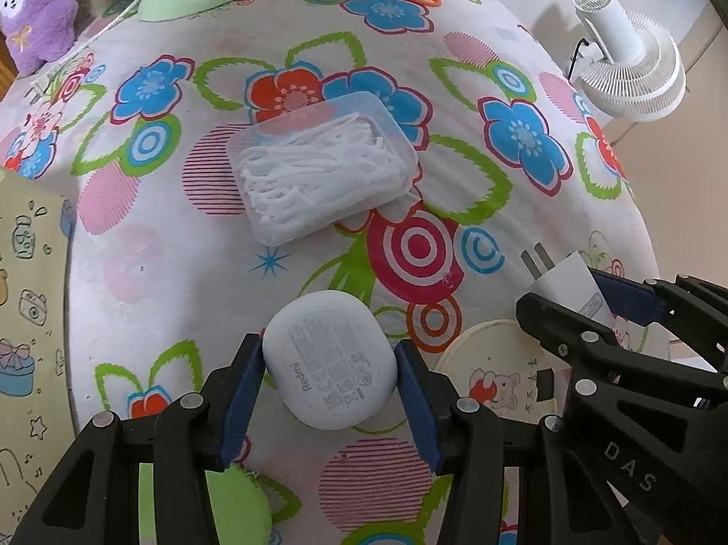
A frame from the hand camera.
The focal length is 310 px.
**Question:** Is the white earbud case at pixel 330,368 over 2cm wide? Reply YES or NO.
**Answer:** YES.

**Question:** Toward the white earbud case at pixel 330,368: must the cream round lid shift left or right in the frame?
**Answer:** Left.

